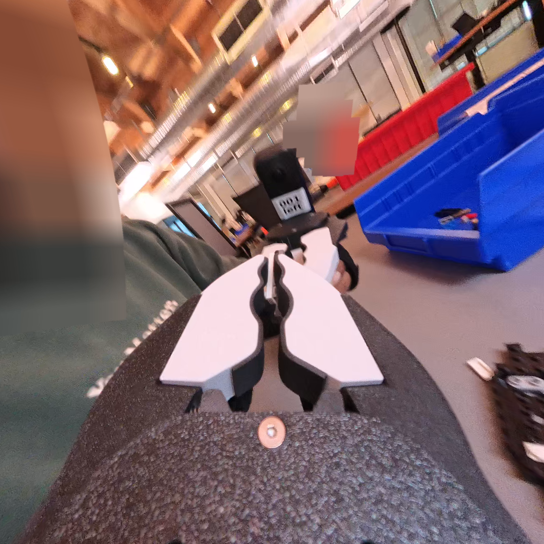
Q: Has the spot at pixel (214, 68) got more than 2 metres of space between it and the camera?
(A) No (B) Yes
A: (B) Yes
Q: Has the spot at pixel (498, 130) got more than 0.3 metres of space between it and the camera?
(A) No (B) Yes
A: (B) Yes
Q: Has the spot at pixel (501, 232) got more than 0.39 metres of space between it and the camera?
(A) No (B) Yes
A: (A) No
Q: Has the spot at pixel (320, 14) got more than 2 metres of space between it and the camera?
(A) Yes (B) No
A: (A) Yes
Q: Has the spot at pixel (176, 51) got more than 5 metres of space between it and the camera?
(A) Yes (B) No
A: (B) No
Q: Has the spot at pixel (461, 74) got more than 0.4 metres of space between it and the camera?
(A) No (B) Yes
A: (B) Yes
